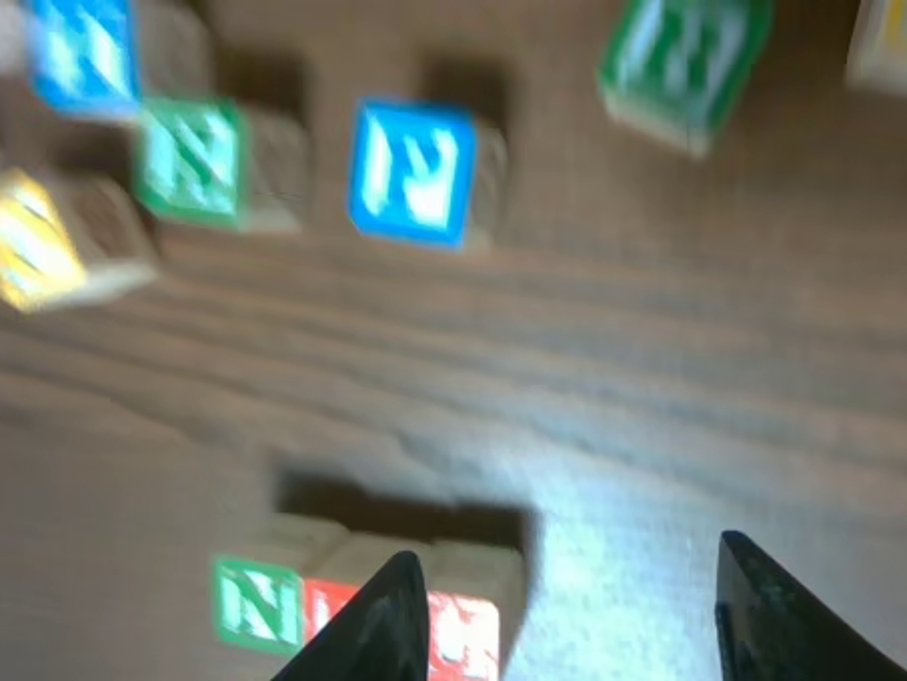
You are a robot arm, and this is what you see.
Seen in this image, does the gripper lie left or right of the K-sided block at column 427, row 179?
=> Right
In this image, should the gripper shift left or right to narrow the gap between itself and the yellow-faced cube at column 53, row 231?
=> Left
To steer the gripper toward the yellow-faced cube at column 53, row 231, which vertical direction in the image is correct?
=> Up
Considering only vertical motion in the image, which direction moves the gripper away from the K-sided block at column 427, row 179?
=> Down
